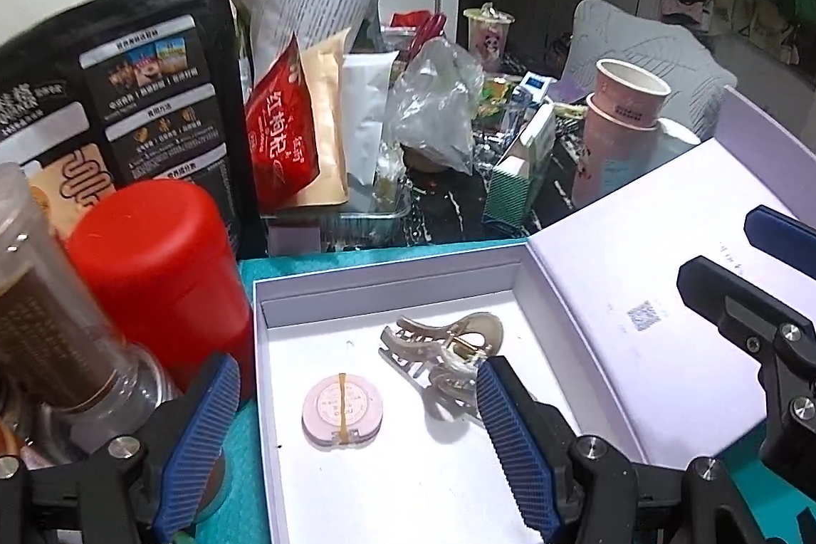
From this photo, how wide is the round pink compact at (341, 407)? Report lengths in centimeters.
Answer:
5.4 cm
